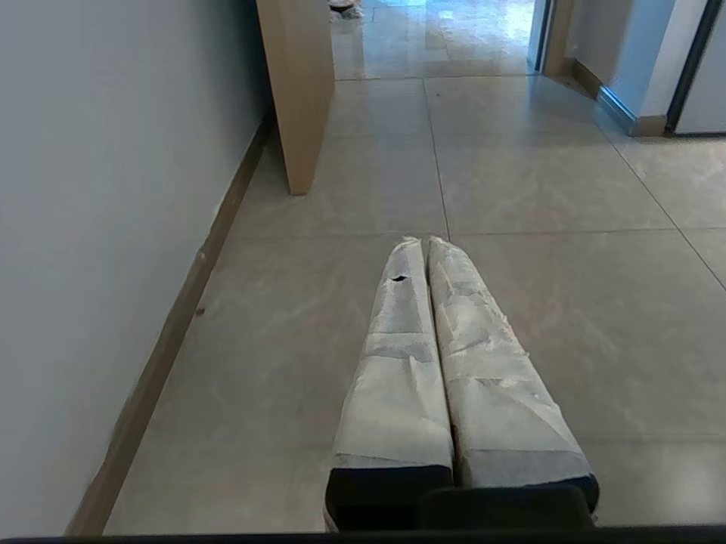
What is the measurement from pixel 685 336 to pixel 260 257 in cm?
97.3

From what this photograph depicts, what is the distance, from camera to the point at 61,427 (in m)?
0.69

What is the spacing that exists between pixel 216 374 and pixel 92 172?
425 millimetres

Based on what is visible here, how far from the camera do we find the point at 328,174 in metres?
1.56

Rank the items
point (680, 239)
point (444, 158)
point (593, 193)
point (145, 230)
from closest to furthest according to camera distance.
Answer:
point (145, 230)
point (680, 239)
point (593, 193)
point (444, 158)

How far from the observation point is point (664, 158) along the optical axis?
154.6 cm

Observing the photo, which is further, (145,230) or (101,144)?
(145,230)

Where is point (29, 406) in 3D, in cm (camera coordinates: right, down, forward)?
(-41.8, 16.9, 62.7)

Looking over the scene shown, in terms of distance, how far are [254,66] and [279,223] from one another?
0.67 metres

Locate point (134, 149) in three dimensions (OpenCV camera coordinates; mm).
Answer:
(-405, -217, 891)

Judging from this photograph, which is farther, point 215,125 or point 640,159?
point 640,159

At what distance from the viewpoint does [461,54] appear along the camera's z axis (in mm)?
2474

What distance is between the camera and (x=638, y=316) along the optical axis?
1.02m

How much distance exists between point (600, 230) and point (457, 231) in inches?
14.78

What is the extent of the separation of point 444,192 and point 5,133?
1082 mm

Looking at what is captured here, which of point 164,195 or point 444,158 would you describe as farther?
point 444,158

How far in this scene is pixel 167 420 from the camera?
2.931 ft

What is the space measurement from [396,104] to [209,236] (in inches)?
43.13

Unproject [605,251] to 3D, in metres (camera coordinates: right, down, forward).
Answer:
(0.602, -0.050, 1.197)

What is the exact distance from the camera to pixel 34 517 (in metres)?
0.63

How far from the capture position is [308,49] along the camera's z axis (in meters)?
1.54

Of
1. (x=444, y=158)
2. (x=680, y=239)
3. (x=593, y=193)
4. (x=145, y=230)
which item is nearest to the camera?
(x=145, y=230)

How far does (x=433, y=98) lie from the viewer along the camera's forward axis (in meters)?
2.02
